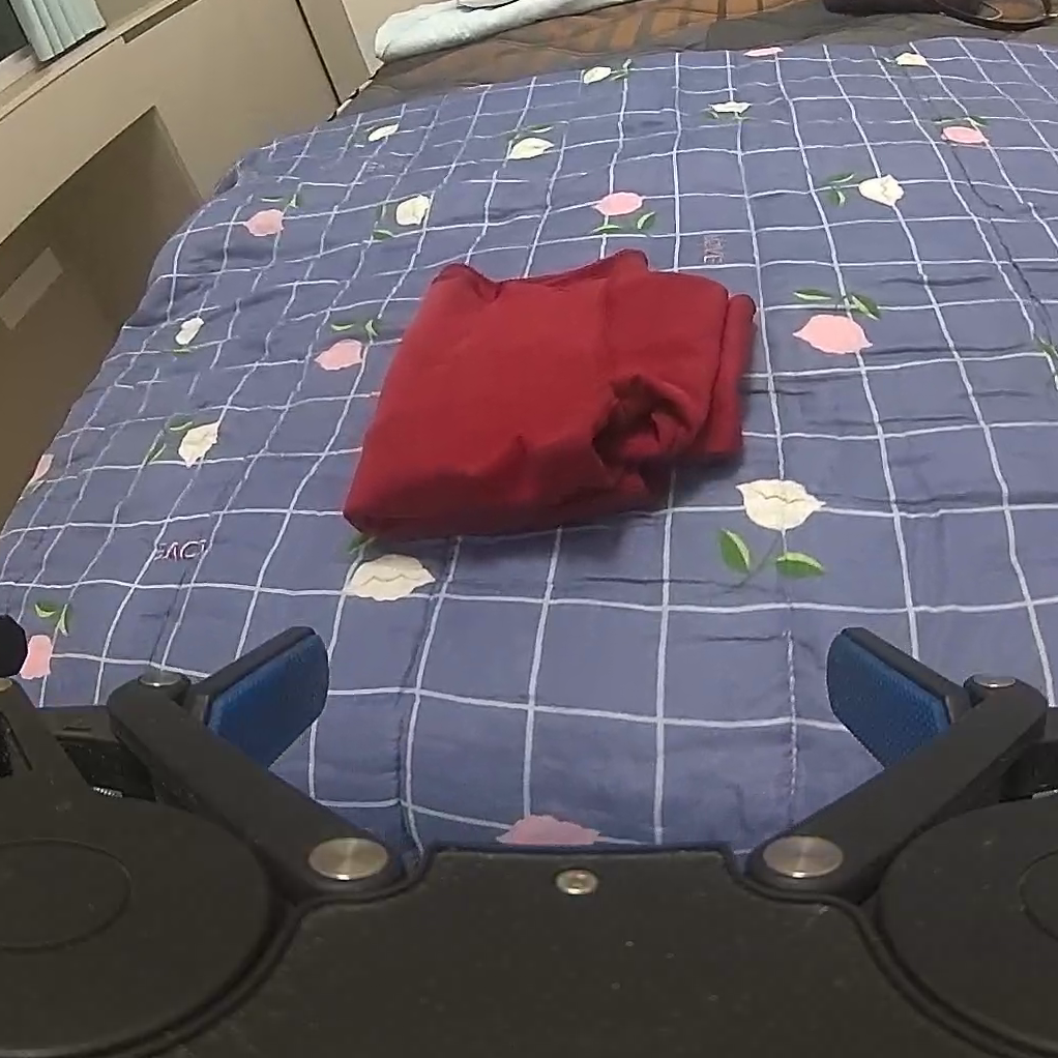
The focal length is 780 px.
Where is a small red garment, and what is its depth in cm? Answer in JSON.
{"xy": [536, 401], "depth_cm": 47.1}
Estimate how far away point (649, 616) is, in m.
0.421
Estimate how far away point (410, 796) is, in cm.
39.2
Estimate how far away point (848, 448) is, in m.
0.469
